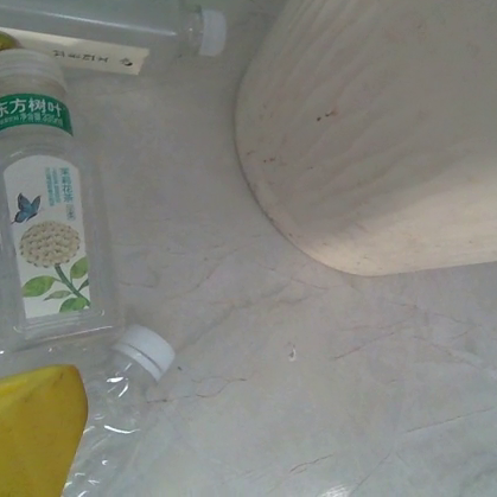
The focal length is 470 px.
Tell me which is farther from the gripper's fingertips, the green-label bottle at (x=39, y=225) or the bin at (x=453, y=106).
the green-label bottle
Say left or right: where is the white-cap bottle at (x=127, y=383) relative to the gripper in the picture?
left
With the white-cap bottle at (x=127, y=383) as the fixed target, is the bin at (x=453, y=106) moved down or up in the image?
down
